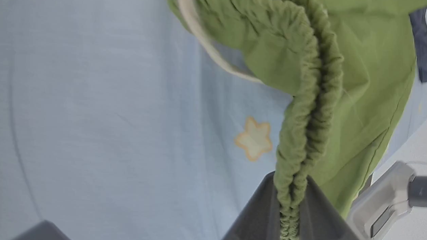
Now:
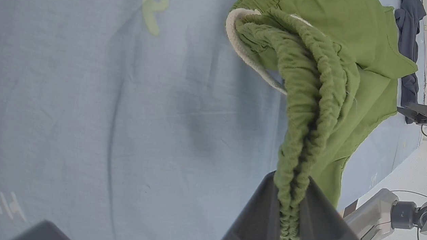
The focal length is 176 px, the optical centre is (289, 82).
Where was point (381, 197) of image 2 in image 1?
[395, 171]
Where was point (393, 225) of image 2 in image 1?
[411, 204]
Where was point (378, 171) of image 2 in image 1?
[390, 142]
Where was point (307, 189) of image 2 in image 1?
on the gripper
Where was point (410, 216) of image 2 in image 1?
out of view
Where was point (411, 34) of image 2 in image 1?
out of view
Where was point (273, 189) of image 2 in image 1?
on the gripper
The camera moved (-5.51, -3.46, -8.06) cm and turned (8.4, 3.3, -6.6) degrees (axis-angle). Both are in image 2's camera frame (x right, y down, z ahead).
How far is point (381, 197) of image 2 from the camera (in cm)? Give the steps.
Match in image 1: (395, 171)
Lens distortion: too large to triangulate
Estimated depth ≈ 43.2 cm
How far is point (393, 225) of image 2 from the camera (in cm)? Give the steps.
Match in image 1: (411, 204)
Lens distortion: too large to triangulate
Estimated depth ≈ 36.9 cm
